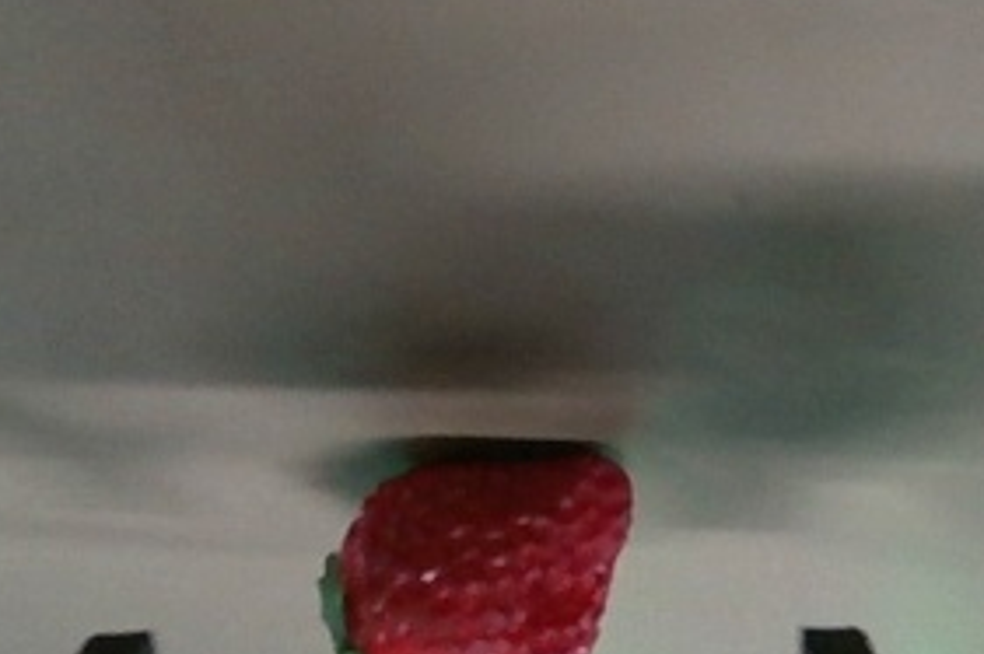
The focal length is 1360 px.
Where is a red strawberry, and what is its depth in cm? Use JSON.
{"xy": [470, 575], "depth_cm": 14.7}
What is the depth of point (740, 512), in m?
0.170
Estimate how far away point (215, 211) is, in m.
0.123
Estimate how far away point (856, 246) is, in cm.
12.0
